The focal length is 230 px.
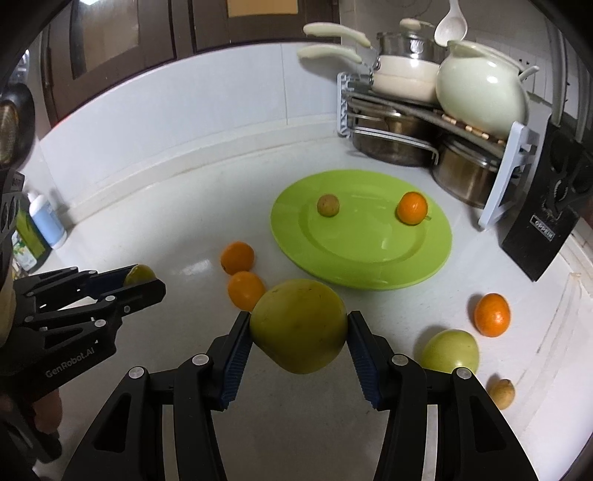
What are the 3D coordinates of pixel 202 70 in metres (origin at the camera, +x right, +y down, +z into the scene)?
(-0.189, -0.357, 0.303)

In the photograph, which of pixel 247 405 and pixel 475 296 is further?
pixel 475 296

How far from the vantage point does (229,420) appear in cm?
13.1

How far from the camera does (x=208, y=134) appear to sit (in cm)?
40.7

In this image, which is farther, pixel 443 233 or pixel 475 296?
pixel 443 233

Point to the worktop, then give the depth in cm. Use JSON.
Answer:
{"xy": [185, 229], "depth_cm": 28.8}

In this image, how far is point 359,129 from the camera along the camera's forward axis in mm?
342

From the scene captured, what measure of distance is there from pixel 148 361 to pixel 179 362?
35mm

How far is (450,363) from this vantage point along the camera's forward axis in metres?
0.116

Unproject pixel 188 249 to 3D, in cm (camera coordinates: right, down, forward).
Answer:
(-13.9, -0.6, 25.9)

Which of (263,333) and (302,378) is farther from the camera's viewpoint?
(302,378)

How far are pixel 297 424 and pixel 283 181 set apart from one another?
33.0 cm

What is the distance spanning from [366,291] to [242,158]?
380mm

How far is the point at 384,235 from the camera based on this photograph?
251 mm

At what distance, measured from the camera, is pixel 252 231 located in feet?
0.899

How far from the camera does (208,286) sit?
21.9 centimetres

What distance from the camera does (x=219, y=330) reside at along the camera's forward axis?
0.185m

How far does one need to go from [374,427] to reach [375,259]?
16.0 centimetres
